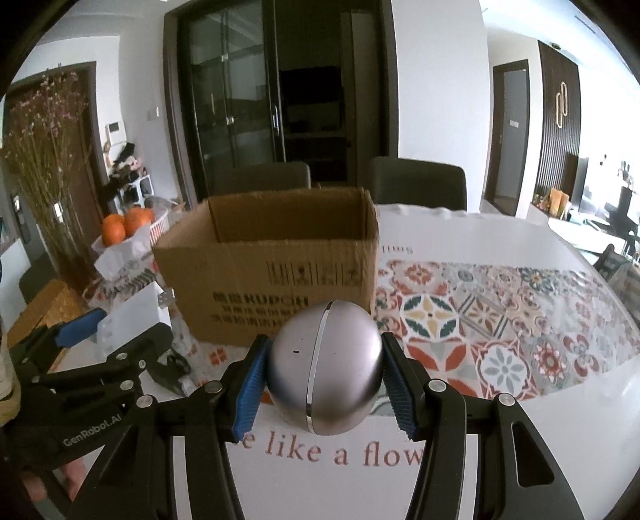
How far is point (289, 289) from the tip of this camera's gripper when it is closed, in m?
0.105

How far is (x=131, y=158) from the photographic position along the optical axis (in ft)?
4.507

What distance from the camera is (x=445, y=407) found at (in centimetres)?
6.1

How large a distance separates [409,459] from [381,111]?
5.671ft

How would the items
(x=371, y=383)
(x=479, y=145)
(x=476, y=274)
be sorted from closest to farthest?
(x=371, y=383), (x=476, y=274), (x=479, y=145)

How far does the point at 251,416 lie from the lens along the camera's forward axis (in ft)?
0.250

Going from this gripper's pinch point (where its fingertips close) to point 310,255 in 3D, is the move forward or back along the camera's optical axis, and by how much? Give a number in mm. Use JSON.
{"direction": "forward", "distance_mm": 73}

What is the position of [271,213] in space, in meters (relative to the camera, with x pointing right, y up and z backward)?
(-0.074, 0.087, -0.334)

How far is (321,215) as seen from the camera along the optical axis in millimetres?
330

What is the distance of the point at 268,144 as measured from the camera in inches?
57.87

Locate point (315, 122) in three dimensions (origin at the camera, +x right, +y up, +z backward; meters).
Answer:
(-0.060, 1.043, -1.449)

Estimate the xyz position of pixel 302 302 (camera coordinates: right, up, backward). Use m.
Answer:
(-0.020, -0.026, -0.235)

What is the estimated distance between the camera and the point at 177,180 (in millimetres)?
1564

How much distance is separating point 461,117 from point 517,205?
1.871m

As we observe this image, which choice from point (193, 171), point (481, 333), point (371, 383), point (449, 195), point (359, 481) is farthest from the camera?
point (193, 171)

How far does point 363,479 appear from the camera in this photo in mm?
163

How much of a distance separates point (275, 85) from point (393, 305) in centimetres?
157.6

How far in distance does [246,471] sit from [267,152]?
1.713 meters

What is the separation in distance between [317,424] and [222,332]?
230 mm

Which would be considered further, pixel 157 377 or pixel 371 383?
pixel 157 377

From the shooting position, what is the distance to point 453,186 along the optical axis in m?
0.753

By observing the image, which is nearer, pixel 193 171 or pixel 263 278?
pixel 263 278

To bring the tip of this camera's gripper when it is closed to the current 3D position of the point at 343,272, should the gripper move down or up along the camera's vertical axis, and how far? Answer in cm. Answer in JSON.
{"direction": "up", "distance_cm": 3.9}

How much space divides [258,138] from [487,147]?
151.8 cm

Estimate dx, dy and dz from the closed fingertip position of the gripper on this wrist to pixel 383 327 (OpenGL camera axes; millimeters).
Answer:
(78, -32, -185)

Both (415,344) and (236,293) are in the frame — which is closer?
(236,293)

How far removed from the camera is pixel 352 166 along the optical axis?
1.606 metres
